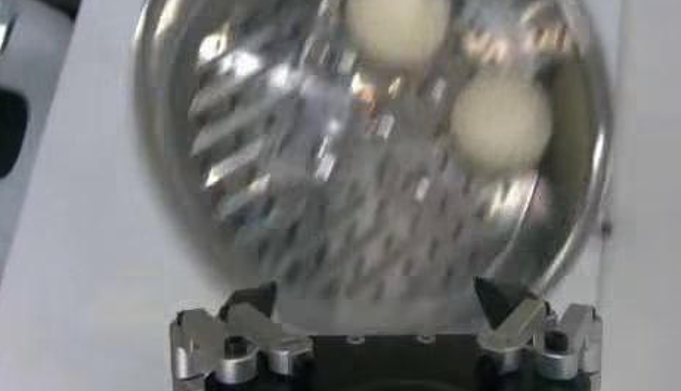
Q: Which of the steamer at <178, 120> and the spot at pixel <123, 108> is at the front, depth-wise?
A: The steamer at <178, 120> is in front.
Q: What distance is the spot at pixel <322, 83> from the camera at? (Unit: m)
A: About 0.347 meters from the camera.
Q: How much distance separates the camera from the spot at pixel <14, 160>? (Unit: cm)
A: 88.0 centimeters.
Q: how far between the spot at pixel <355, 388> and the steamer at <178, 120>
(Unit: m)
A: approx 0.235 meters
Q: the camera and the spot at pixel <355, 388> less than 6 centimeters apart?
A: No
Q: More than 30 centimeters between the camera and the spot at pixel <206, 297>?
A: Yes
